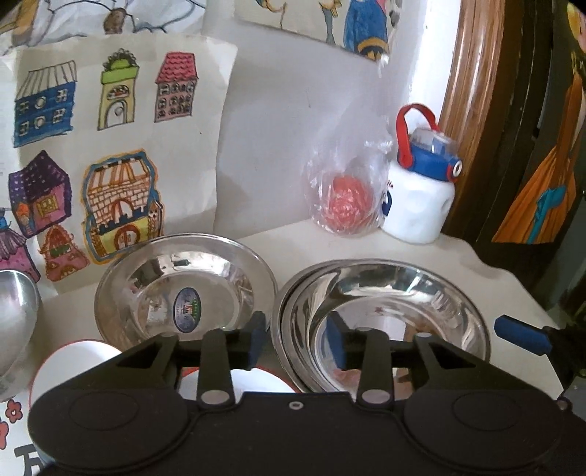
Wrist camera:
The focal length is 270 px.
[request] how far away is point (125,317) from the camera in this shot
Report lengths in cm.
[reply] 19
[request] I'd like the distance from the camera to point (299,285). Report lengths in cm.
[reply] 22
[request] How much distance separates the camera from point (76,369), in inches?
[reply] 5
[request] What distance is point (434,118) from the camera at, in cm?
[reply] 34
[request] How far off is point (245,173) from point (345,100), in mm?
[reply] 165
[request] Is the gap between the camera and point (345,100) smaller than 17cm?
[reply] no
